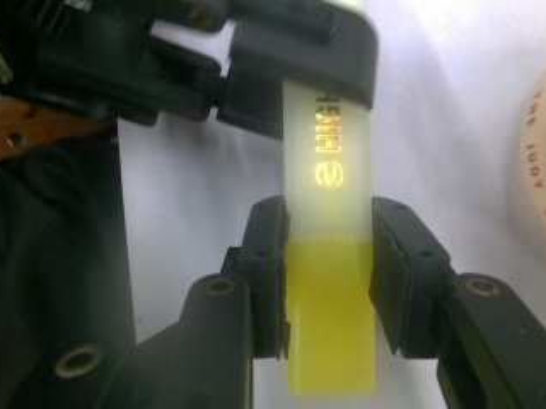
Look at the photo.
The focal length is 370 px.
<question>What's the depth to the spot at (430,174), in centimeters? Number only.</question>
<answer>13.3</answer>
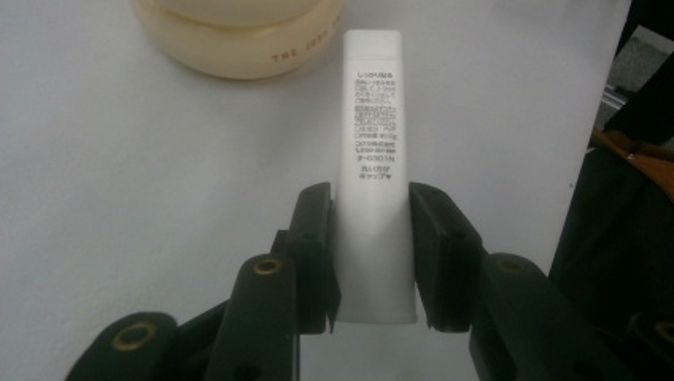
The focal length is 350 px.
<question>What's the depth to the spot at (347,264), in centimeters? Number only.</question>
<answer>9.2</answer>
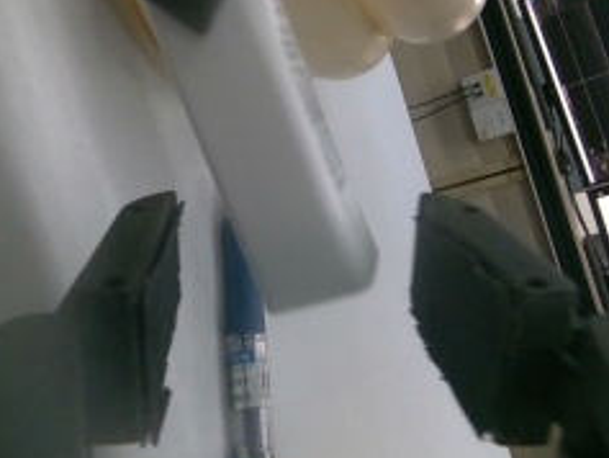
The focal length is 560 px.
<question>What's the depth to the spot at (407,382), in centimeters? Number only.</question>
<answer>30.5</answer>
